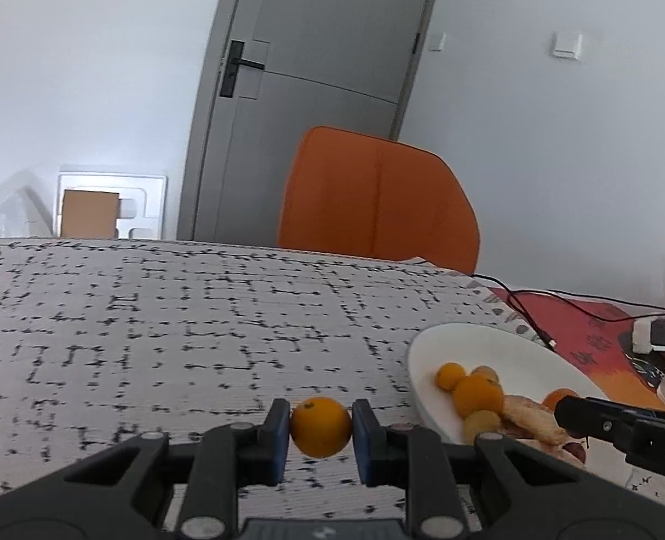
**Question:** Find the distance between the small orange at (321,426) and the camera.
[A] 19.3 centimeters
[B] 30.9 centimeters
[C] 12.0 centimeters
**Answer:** C

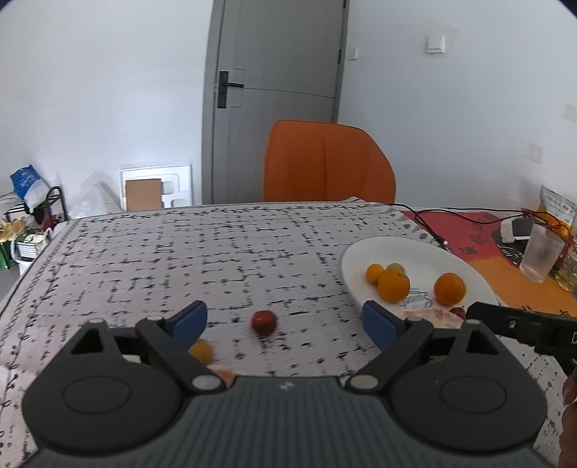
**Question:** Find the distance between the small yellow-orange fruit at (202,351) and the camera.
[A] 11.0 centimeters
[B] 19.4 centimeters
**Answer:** B

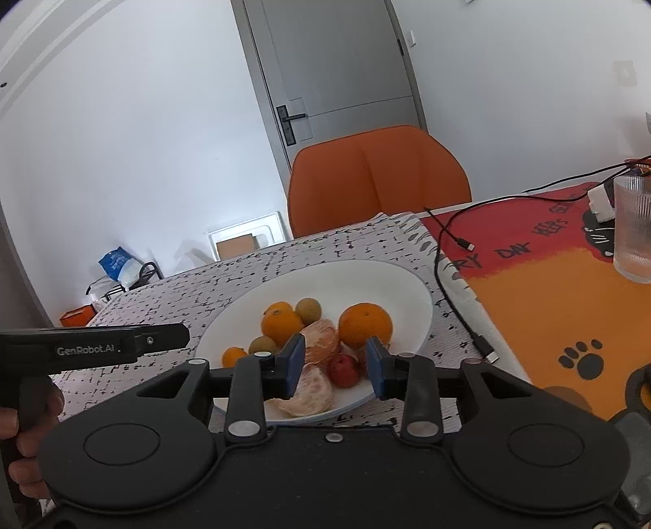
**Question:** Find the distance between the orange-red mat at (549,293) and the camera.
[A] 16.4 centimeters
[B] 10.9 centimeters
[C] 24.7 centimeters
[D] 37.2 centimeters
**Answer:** C

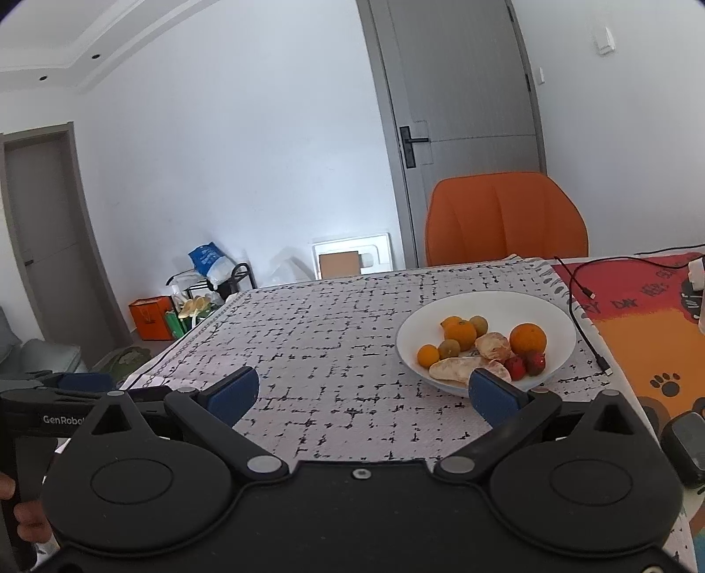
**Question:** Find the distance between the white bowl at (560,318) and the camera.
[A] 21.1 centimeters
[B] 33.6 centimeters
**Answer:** B

